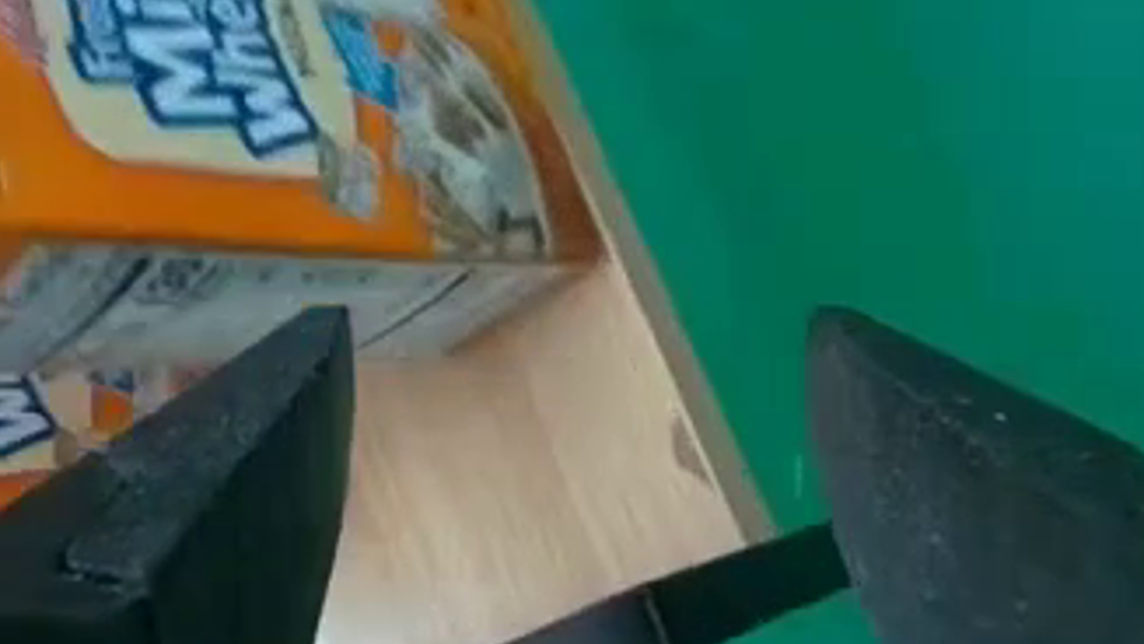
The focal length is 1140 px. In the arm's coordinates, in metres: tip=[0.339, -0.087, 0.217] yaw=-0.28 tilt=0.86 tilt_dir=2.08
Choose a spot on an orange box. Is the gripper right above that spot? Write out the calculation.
Orange box: pixel (131, 113)
Where the gripper would land: (1102, 381)
Gap right in the image ~ -0.058 m
Gap up in the image ~ 0.031 m
Image right, in the arm's axes = (cos(yaw), sin(yaw)) = (cos(-0.28), sin(-0.28)) = (0.961, -0.276)
Image up, in the arm's axes = (-sin(yaw), cos(yaw)) = (0.276, 0.961)
Move = gap right * image right + gap up * image up = -0.058 * (0.961, -0.276) + 0.031 * (0.276, 0.961) = (-0.047, 0.046) m
Goal = tip + move = (0.339, -0.087) + (-0.047, 0.046) = (0.292, -0.041) m
Distance to move = sqrt((-0.047)**2 + 0.046**2) = 0.066 m
Lined up (within 0.02 m)? 0.066 >= 0.02, so no
